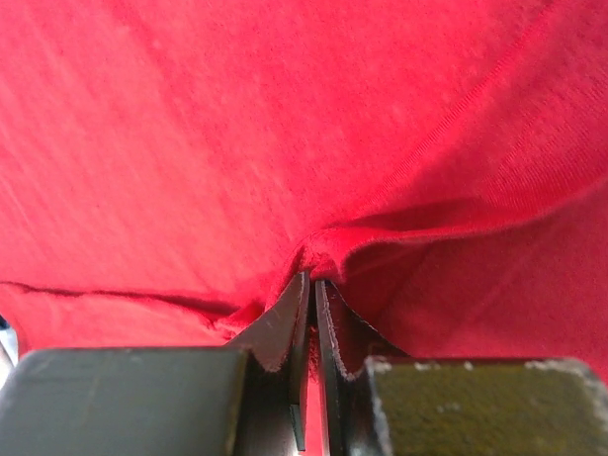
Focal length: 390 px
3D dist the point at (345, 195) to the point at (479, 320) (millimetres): 64
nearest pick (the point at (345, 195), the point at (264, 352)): point at (264, 352)
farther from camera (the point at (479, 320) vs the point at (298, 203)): point at (298, 203)
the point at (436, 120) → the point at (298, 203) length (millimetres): 62
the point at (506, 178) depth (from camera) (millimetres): 107
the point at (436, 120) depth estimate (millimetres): 112
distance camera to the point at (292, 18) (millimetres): 123
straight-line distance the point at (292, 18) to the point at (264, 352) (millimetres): 102
